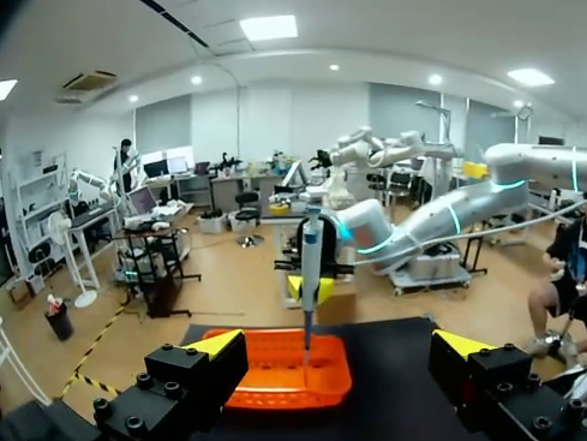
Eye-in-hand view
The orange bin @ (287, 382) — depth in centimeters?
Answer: About 46cm
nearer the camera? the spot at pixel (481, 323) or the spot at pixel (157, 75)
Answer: The spot at pixel (481, 323)
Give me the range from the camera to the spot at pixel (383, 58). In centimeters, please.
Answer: About 292cm
